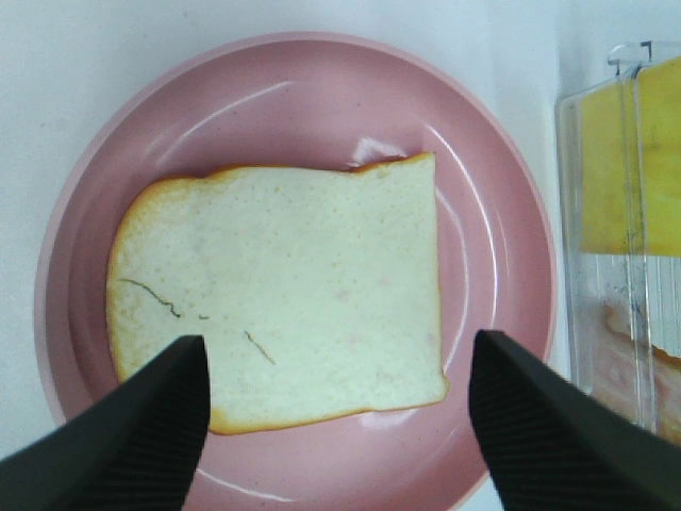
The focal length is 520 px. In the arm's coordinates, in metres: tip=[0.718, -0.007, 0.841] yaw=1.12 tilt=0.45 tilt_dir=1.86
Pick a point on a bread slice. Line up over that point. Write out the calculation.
Bread slice: at (301, 270)
Spot straight below the gripper: (260, 301)
Offset right in the image ≈ 0.016 m
Offset up in the image ≈ 0.011 m
Image right, in the arm's axes = (cos(yaw), sin(yaw)) = (cos(1.12), sin(1.12)) = (0.436, 0.900)
Image up, in the arm's axes = (-sin(yaw), cos(yaw)) = (-0.900, 0.436)
Move = offset right × image right + offset up × image up = 0.016 × (0.436, 0.900) + 0.011 × (-0.900, 0.436) = (-0.003, 0.019) m
Target = tip + move = (0.718, -0.007) + (-0.003, 0.019) = (0.715, 0.012) m
Length of the move = √((-0.003)² + 0.019²) = 0.019 m
Lined up before the move (within 0.02 m)? 0.019 < 0.02, so yes
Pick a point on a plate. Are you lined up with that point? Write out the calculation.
Plate: at (305, 100)
Spot straight below the gripper: (260, 301)
Offset right in the image ≈ 0.023 m
Offset up in the image ≈ 0.079 m
Image right, in the arm's axes = (cos(yaw), sin(yaw)) = (cos(1.12), sin(1.12)) = (0.436, 0.900)
Image up, in the arm's axes = (-sin(yaw), cos(yaw)) = (-0.900, 0.436)
Move = offset right × image right + offset up × image up = 0.023 × (0.436, 0.900) + 0.079 × (-0.900, 0.436) = (-0.061, 0.055) m
Target = tip + move = (0.718, -0.007) + (-0.061, 0.055) = (0.657, 0.048) m
Length of the move = √((-0.061)² + 0.055²) = 0.082 m
Lined up (within 0.02 m)? 0.082 ≥ 0.02, so no
